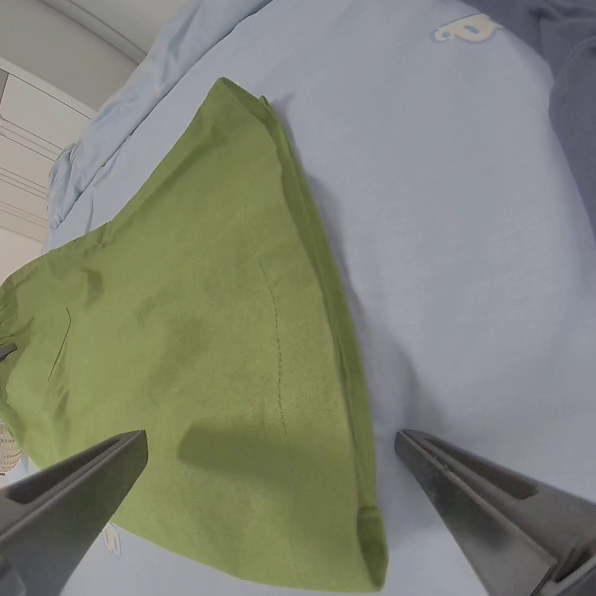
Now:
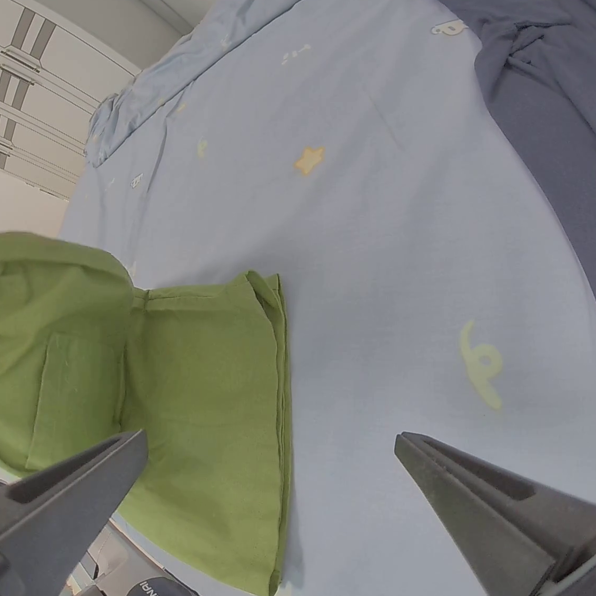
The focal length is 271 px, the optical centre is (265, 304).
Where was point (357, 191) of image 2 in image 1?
hidden
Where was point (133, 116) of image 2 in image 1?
[78, 177]
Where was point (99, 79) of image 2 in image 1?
[59, 127]
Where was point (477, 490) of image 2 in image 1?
on the gripper
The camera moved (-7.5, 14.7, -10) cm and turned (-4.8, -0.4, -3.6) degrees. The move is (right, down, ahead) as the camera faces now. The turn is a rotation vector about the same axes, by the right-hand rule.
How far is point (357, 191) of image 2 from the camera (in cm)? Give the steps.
Same point in image 1: hidden, so can't triangulate
Depth ≈ 20.4 cm
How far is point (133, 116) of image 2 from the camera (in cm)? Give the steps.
Same point in image 1: (78, 177)
Lens distortion: too large to triangulate
Depth ≈ 66.8 cm
